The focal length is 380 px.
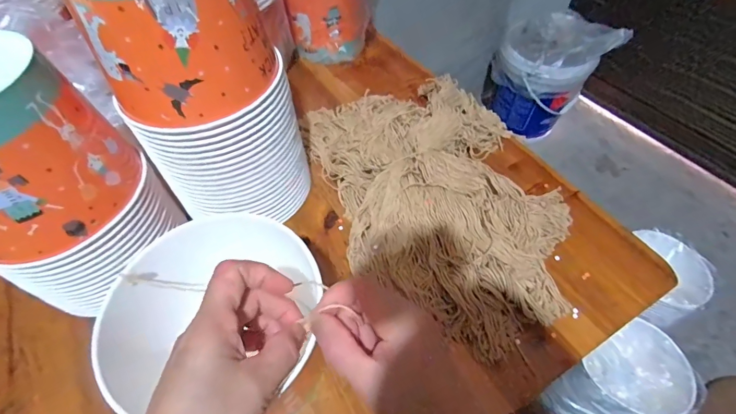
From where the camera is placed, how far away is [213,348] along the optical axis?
206 mm

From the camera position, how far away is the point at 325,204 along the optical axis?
1.660 feet

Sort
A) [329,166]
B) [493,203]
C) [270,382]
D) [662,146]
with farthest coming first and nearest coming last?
1. [662,146]
2. [329,166]
3. [493,203]
4. [270,382]

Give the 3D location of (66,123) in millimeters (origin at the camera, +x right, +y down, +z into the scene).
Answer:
(-243, -67, 307)

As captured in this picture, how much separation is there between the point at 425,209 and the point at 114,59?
1.060ft

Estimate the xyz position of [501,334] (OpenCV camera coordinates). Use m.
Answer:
(0.134, 0.128, 0.382)

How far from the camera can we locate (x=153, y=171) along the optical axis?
41.8 centimetres

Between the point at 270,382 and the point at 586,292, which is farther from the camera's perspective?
the point at 586,292

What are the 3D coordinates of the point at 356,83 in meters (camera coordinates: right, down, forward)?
(-0.021, -0.217, 0.668)

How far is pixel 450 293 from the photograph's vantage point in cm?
39.6

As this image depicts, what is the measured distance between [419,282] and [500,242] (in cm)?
9.9

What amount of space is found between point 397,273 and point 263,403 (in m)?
0.234

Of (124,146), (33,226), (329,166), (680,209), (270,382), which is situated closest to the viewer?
(270,382)

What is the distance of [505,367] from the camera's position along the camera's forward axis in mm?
372

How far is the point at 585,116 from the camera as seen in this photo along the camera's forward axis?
1522mm

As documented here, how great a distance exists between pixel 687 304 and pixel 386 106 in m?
0.635

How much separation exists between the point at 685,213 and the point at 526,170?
100.9 cm

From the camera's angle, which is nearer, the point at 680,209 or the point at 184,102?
the point at 184,102

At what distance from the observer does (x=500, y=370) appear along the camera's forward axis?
1.217ft

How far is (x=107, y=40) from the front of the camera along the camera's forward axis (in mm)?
285

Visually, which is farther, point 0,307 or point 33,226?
point 0,307

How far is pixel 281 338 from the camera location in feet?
0.764

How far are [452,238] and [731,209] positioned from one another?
1225 mm
